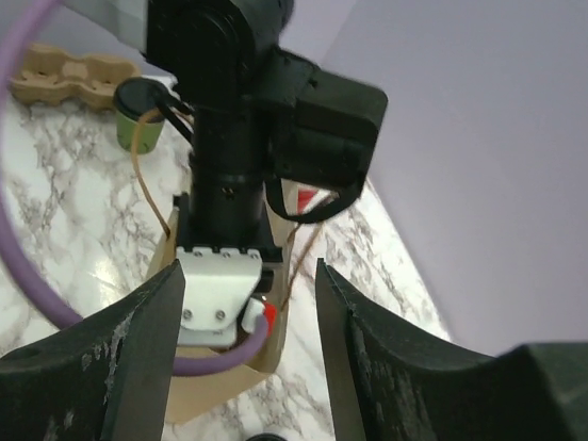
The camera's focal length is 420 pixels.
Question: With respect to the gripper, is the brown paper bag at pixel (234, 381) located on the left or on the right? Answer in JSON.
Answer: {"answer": "left"}

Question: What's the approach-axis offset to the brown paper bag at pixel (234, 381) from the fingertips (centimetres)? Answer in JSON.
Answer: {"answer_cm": 4.7}

